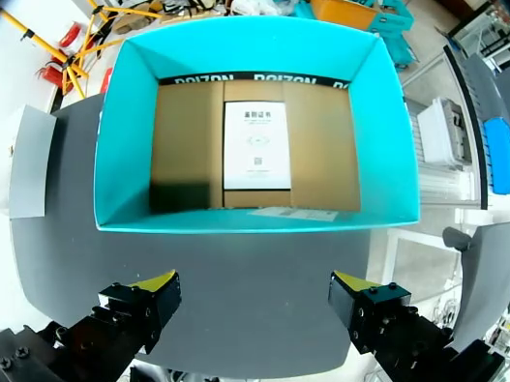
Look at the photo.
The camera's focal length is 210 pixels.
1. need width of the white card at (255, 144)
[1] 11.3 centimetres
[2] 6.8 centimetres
1
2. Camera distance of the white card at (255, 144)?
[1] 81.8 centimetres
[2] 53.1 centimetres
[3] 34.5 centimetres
3
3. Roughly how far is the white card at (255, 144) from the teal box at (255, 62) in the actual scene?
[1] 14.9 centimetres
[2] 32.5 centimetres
1
